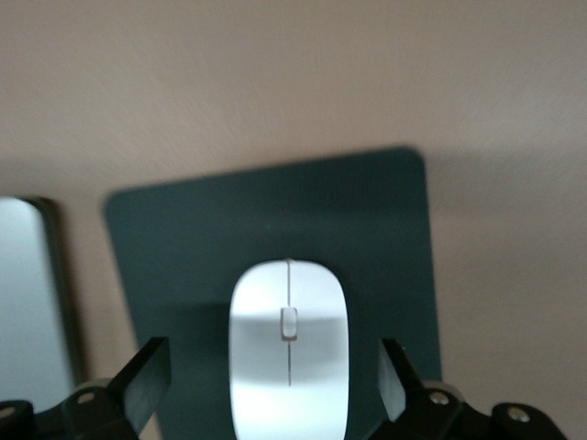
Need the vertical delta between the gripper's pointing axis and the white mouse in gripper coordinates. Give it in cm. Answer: up 0.7
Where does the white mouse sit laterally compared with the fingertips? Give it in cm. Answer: right 0.7
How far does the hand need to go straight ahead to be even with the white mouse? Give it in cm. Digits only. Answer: 0.6
